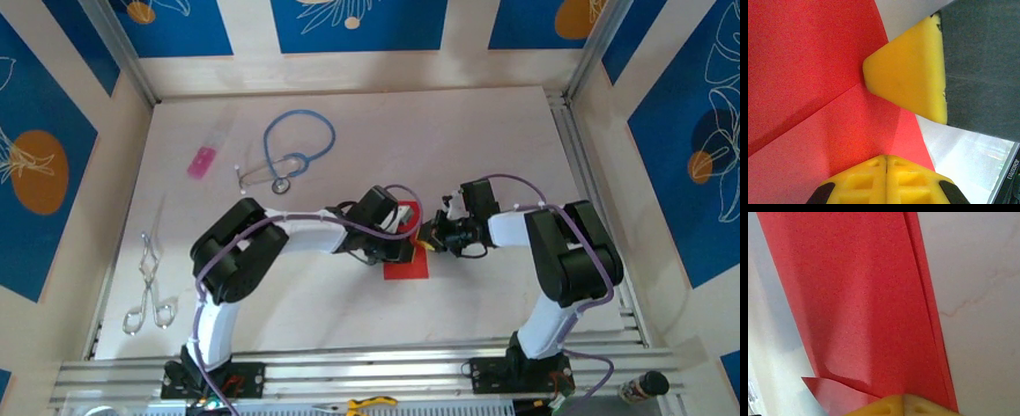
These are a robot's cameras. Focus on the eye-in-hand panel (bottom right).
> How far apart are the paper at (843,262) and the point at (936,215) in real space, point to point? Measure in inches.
I'd say 1.5 in.
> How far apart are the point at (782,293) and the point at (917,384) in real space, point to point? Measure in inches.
I'd say 4.6 in.
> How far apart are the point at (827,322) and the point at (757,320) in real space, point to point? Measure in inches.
I'd say 6.8 in.
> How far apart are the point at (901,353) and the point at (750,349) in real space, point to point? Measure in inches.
I'd say 13.0 in.
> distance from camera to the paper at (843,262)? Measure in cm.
I'd say 8.9 cm.
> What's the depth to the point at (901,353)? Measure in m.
0.083 m, roughly.
